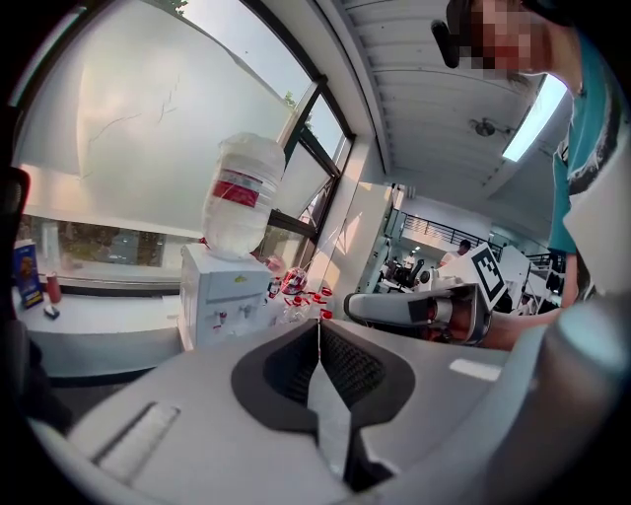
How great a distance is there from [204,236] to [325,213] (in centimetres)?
151.5

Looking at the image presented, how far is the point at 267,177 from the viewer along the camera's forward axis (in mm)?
476

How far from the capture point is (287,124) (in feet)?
3.33

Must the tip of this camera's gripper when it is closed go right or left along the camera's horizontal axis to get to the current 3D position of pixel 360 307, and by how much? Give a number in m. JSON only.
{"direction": "right", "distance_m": 0.031}

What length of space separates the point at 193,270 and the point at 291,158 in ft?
4.10

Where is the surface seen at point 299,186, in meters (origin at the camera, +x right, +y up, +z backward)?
(-0.185, 0.674, -1.502)

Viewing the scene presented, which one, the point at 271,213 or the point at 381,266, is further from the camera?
the point at 381,266

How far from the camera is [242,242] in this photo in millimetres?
489

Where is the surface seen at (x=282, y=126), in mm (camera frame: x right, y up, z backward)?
(-282, 1021, -1006)

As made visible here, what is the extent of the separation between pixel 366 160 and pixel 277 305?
195.3cm

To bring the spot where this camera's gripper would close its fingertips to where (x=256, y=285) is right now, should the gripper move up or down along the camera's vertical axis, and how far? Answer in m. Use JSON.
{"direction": "down", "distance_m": 0.088}

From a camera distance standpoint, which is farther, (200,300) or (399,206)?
(399,206)

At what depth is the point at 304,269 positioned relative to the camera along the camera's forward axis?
189.3cm

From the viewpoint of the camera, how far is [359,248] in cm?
160.4

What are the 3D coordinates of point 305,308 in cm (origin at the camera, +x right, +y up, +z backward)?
(-9.7, -48.7, -120.1)

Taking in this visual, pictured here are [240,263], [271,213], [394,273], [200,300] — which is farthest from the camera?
[394,273]

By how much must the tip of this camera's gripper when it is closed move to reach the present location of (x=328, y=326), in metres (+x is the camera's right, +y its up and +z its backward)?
(0.000, 0.001, 0.015)

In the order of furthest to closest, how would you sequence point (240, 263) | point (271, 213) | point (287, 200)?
point (287, 200)
point (271, 213)
point (240, 263)

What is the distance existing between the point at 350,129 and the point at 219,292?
2.32m

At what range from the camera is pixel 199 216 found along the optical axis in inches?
31.40

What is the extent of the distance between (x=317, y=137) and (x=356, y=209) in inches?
36.98

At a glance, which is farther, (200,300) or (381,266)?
(381,266)

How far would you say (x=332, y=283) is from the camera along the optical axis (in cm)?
170.9

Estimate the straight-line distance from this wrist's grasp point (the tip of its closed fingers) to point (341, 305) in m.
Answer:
1.65

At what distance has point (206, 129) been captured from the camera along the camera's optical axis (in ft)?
2.00

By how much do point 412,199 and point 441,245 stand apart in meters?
2.44

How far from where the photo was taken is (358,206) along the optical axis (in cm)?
165.0
